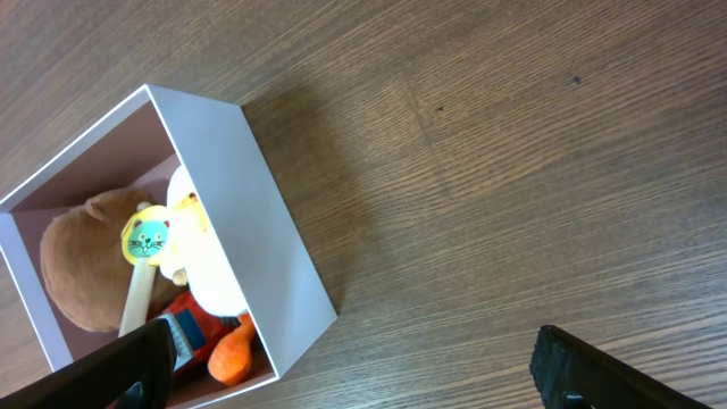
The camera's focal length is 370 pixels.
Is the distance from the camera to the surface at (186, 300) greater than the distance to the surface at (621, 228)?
Yes.
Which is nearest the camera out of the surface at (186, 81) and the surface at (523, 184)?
The surface at (523, 184).
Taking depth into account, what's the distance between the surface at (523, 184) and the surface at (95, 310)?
0.320 m.
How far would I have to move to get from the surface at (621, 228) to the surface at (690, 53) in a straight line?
0.109 m.
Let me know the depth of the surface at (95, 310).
0.271 m.
